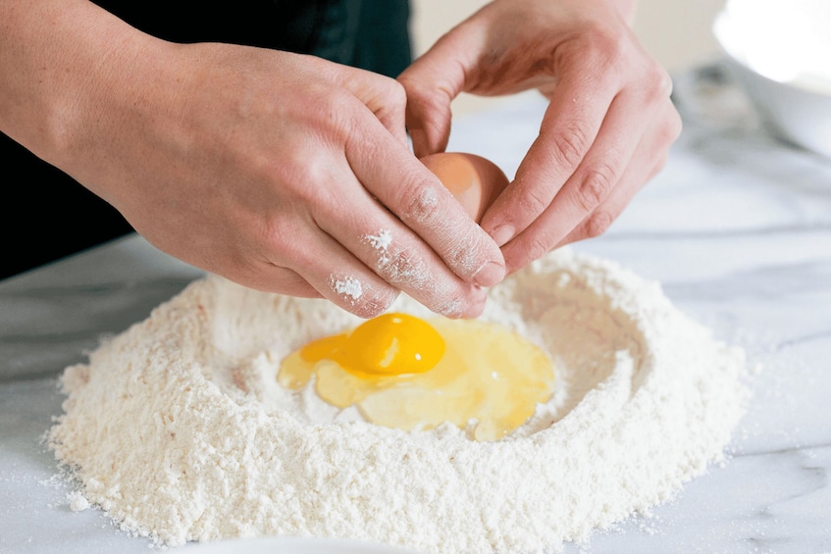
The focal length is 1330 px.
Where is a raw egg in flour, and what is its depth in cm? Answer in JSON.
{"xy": [428, 374], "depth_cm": 53.3}
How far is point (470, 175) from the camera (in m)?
0.505
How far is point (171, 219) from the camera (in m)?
0.471
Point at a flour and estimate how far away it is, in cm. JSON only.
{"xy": [393, 486], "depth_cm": 46.8}
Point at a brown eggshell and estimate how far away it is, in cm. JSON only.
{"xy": [468, 179], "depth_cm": 50.2}
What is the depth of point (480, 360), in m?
0.543
